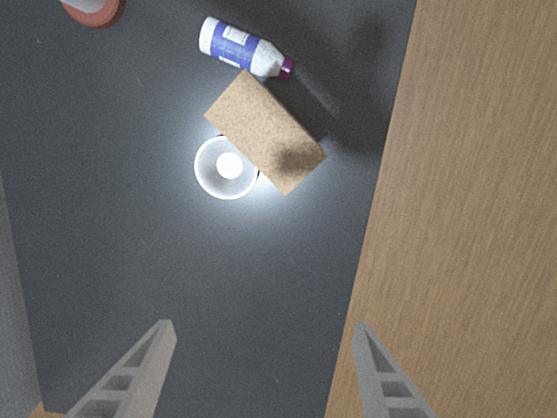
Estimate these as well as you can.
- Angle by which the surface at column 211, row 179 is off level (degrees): 45°
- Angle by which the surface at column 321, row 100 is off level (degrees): 0°
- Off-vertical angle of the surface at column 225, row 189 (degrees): 44°
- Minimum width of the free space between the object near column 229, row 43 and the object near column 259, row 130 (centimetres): 0.7 centimetres
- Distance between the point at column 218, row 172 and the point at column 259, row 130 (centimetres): 20.6 centimetres
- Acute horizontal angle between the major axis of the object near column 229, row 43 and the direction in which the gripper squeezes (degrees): 23°
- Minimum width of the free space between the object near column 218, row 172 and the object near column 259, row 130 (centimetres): 1.7 centimetres
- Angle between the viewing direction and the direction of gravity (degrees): 18°
